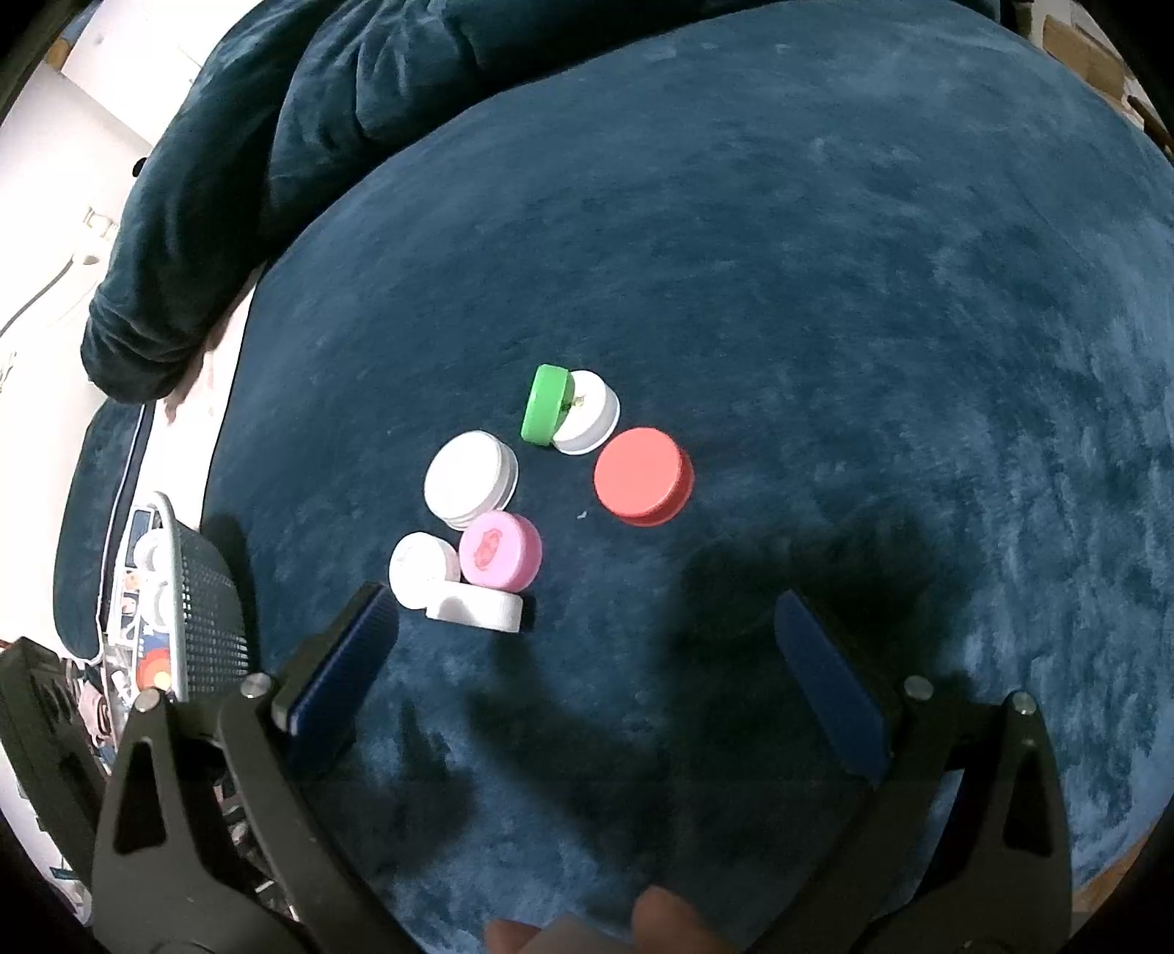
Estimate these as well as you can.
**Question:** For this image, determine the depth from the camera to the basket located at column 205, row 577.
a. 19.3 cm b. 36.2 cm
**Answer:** a.

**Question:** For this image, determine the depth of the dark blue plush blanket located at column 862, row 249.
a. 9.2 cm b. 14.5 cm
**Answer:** b.

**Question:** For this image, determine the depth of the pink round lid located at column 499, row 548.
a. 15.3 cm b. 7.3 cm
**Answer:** a.

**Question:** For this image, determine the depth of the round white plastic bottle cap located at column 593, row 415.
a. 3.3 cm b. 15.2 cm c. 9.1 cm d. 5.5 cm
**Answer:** b.

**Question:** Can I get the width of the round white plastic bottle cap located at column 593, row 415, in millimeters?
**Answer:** 18 mm

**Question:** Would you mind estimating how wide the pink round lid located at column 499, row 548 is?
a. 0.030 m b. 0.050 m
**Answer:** a.

